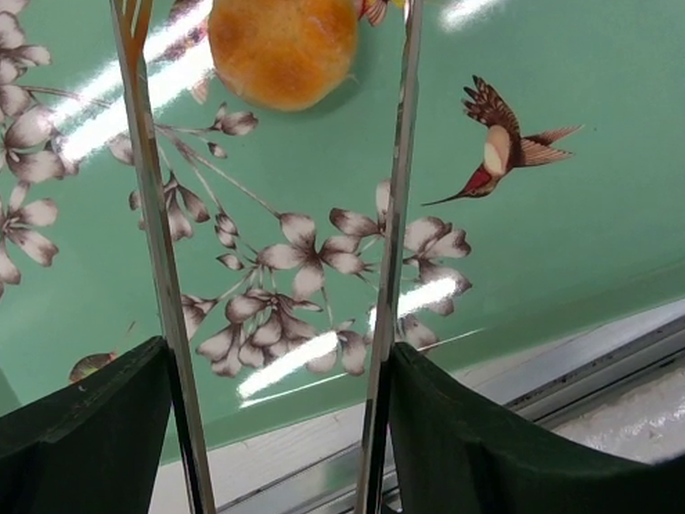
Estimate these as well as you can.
[request] If you measured straight from the spot at <208, 180> to the spot at <205, 226> with a ruler, what would you get?
[reply] 2.5 cm.
[request] If I'm looking through this camera, how far away is the spot at <2, 464>?
a: 6.2 cm b: 10.8 cm c: 18.9 cm d: 32.9 cm
[reply] a
[request] Estimate how far from the lens the spot at <276, 261> is.
a: 29.8 cm b: 55.6 cm c: 8.6 cm d: 16.0 cm
[reply] a
[request] What is the distance between the camera and the spot at <599, 413>?
a: 48.4 cm b: 31.9 cm c: 73.3 cm
[reply] b
[request] Which sits further from the lens, the spot at <328, 467> or the spot at <205, 226>?
a: the spot at <328, 467> b: the spot at <205, 226>
[reply] a
[request] Find the real distance, not the image one, between the spot at <2, 464> and the spot at <599, 413>.
a: 16.9 cm b: 32.6 cm c: 8.7 cm d: 63.2 cm
[reply] b
